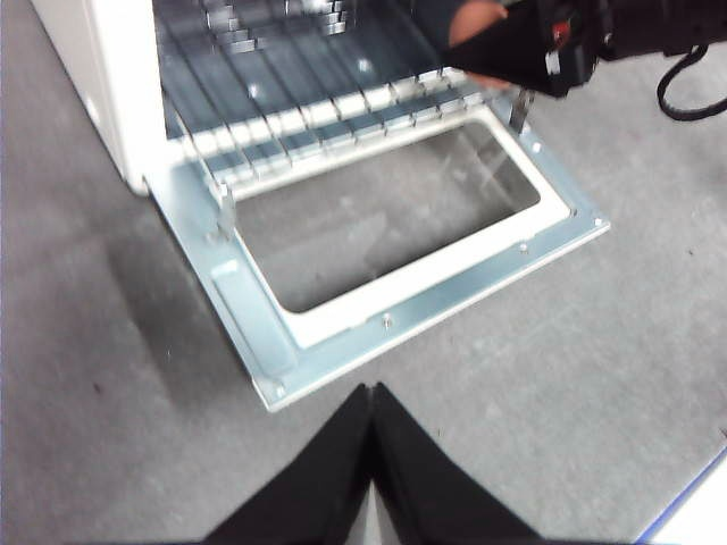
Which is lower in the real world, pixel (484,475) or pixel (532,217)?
pixel (484,475)
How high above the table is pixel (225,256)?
3.6cm
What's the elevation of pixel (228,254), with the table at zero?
3.6cm
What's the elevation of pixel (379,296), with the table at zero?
4.0cm
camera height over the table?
31.9cm
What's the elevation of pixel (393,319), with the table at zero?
4.1cm
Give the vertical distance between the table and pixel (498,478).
0.0cm
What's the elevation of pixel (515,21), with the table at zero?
14.3cm
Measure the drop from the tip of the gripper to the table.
20.1cm
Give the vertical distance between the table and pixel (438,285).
4.1cm
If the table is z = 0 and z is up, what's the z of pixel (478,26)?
12.0cm
